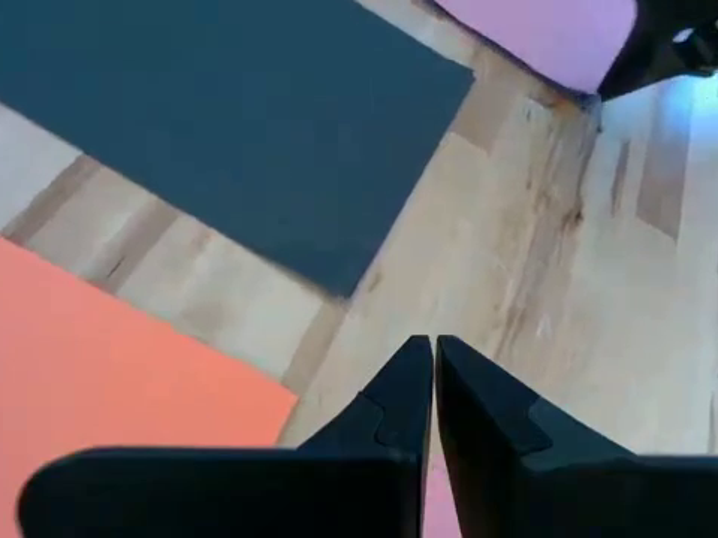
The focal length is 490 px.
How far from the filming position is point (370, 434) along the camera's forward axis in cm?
6.1

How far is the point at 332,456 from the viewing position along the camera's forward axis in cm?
3.5

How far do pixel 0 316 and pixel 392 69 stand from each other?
296 millimetres

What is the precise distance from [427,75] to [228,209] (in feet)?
0.652

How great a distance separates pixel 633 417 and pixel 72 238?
0.352 metres

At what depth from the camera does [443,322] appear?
29.8cm

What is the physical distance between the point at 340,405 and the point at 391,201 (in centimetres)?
13.8

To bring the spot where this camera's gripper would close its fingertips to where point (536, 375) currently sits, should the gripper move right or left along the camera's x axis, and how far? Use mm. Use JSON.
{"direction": "right", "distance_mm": 95}

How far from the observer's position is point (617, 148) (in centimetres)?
41.0

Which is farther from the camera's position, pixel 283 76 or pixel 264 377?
pixel 283 76

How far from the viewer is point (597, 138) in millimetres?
409

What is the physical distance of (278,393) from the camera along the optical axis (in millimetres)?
254

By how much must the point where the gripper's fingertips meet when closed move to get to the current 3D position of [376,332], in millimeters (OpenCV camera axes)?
(-7, 17, 175)

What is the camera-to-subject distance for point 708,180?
0.426m

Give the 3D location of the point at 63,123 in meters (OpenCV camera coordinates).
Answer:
(-0.167, -0.083, 0.285)

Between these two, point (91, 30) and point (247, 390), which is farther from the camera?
point (91, 30)

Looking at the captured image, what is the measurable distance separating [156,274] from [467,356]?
8.55 inches

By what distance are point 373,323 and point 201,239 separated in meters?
0.109

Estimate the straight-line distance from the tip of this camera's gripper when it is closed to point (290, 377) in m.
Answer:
0.165

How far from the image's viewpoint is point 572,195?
0.373 meters

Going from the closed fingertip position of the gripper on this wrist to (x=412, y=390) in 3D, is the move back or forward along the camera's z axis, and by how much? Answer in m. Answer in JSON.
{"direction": "back", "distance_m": 0.035}

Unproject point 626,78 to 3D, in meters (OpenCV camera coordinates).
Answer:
(0.218, -0.156, 0.380)

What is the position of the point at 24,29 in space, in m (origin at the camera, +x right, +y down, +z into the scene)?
(-0.200, -0.144, 0.303)

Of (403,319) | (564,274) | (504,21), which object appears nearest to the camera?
(403,319)

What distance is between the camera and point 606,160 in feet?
1.313

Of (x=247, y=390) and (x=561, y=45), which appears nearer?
(x=247, y=390)

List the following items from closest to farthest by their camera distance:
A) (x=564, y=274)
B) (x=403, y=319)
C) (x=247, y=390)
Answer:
(x=247, y=390) → (x=403, y=319) → (x=564, y=274)
